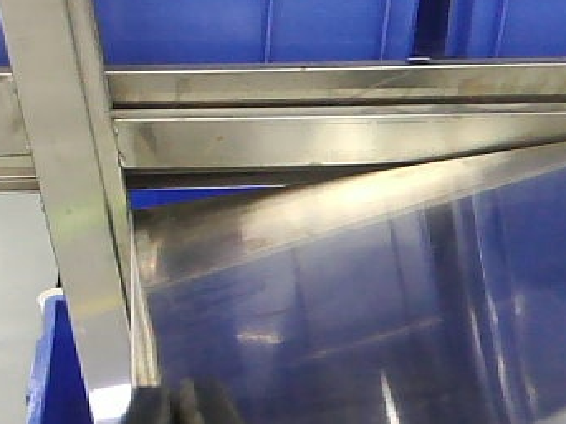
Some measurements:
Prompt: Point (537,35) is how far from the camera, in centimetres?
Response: 70.6 centimetres

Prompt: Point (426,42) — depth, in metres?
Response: 0.778 metres

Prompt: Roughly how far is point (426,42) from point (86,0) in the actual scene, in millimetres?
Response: 326 millimetres

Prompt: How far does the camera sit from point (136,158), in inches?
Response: 24.9 inches

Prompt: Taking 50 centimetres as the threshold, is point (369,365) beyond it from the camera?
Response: no

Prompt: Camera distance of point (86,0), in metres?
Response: 0.599 metres

